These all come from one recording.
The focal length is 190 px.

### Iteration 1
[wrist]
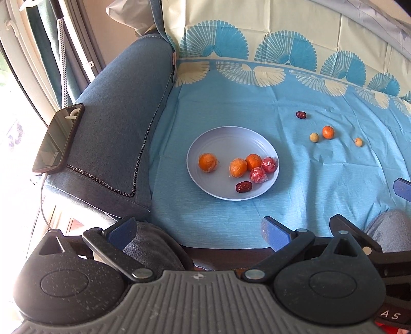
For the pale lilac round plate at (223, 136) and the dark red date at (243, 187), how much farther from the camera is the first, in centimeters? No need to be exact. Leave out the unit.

8

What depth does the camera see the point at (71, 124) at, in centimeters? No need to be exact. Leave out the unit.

28

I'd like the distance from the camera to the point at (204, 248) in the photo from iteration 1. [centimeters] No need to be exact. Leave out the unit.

33

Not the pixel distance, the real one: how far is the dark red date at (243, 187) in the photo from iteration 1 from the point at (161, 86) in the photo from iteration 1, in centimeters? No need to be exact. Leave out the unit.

38


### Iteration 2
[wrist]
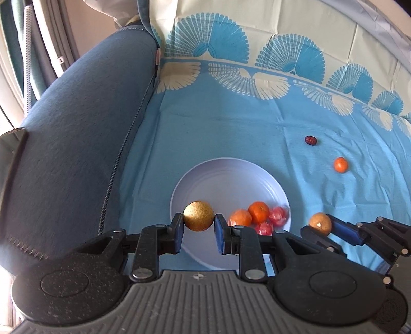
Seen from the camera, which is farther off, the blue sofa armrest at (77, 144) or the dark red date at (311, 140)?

dark red date


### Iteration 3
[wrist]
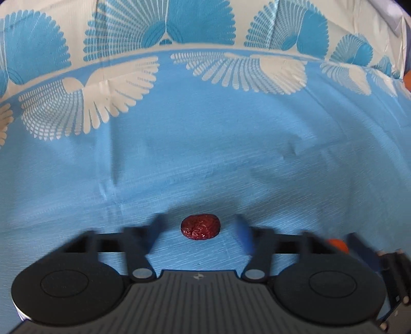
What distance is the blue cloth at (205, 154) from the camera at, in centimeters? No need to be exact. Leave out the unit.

19

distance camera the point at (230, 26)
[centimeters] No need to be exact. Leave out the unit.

28

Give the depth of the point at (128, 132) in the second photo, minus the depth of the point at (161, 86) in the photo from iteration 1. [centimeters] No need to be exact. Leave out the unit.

-17

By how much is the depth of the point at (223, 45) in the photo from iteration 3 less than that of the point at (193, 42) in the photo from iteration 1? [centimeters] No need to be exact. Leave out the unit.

28

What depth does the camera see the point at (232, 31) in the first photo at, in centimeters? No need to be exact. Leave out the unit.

55

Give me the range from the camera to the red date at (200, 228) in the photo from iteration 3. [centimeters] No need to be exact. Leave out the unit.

14

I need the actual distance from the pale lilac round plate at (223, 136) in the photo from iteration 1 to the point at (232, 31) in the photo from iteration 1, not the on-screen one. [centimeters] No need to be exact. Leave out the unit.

45

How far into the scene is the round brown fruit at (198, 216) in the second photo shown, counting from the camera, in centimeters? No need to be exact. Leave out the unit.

14

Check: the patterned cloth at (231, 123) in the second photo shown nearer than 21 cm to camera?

No.

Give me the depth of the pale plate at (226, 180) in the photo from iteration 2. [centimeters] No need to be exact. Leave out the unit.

33

